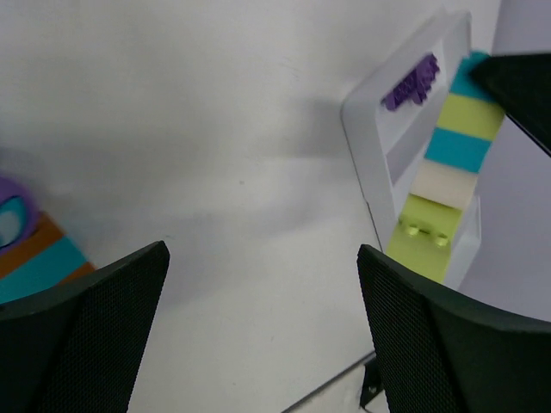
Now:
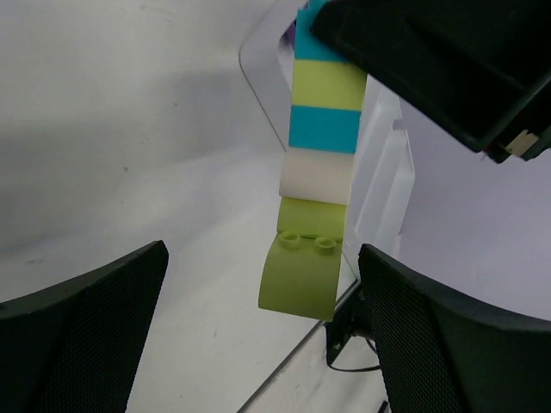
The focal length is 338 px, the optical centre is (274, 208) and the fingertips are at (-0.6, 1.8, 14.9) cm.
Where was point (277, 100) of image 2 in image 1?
[366, 146]
